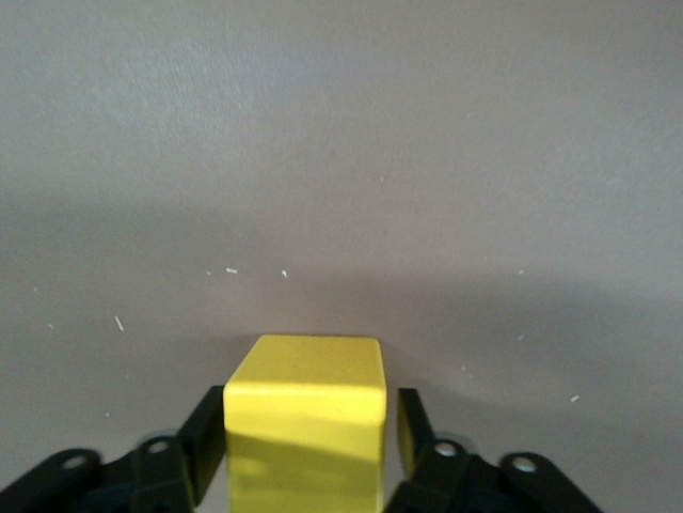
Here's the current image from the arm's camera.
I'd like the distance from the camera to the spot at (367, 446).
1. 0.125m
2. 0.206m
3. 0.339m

1

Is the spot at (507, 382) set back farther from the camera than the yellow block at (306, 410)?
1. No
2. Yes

2

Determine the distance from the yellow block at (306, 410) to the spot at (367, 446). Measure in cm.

2.2cm

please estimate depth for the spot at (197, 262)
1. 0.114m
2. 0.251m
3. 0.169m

3

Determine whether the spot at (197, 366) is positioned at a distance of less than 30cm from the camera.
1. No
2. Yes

2

